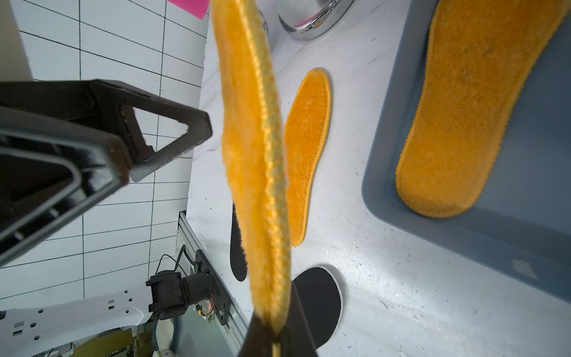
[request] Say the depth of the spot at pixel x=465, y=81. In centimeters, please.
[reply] 15.6
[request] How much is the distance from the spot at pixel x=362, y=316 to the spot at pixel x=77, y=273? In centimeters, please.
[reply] 79.3
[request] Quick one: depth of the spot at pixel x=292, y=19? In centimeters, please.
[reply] 28.8
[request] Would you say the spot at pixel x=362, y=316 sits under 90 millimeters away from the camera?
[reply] no
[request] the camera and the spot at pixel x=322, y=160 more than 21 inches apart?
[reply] no
